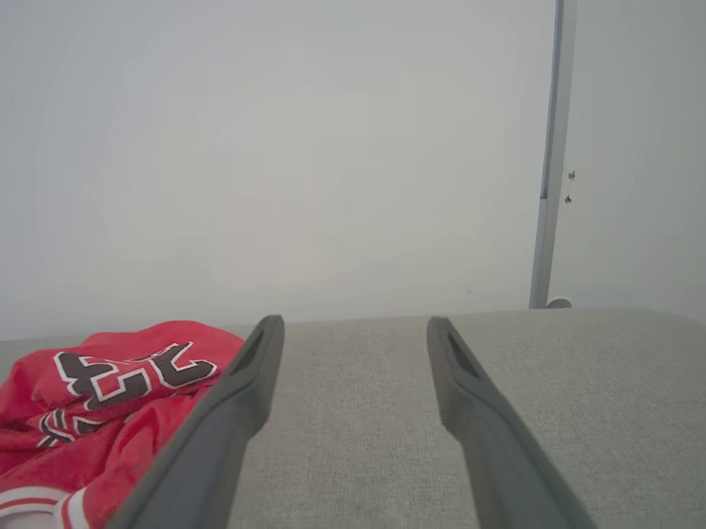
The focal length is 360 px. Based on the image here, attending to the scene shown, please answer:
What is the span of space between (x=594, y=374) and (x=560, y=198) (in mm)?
373

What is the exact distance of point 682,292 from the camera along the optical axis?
65.1 centimetres

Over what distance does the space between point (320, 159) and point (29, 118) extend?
433 mm

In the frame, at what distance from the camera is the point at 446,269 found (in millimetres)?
592

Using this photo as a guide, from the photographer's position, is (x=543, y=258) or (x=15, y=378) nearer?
(x=15, y=378)

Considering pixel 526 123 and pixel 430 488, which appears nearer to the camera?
pixel 430 488

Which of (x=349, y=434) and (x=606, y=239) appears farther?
(x=606, y=239)

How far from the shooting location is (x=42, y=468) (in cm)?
22.9

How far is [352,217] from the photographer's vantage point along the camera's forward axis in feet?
1.85

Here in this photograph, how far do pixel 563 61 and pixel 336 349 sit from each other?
0.50 meters

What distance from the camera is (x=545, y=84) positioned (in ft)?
1.64

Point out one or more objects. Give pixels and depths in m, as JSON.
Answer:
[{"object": "garment", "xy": [64, 396], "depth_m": 0.231}]

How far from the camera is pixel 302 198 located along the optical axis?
1.827ft

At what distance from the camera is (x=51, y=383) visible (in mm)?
235

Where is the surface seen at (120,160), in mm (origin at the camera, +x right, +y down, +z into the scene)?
(-348, -156, 540)

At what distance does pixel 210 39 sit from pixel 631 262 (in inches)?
29.87

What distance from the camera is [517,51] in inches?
19.18

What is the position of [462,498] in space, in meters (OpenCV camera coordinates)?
(0.067, 0.143, 0.222)
